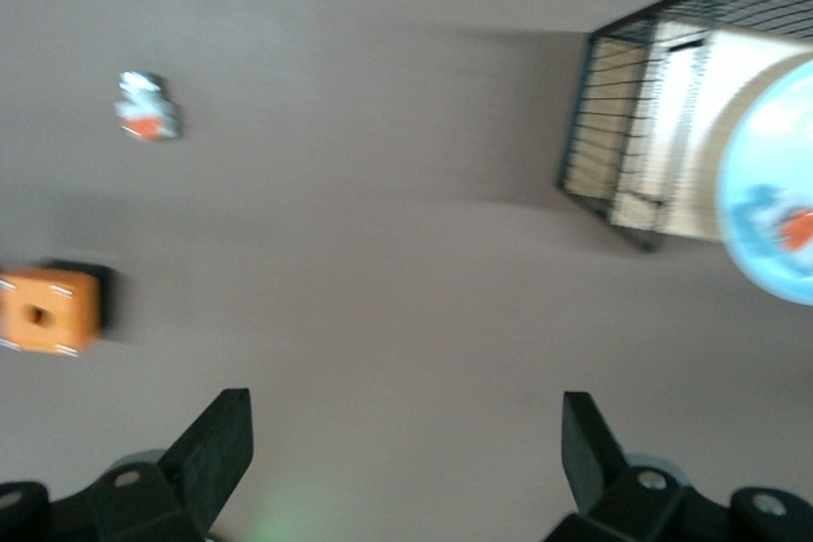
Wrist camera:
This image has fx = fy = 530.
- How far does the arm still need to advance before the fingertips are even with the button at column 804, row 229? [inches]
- 8.8 in in the pointing direction.
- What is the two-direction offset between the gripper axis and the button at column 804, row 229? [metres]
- Move 0.277 m to the right and 0.037 m up.
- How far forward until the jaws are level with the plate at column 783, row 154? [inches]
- Close to 8.9 in.
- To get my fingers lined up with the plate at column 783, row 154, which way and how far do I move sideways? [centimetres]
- 26.0 cm to the right, approximately.
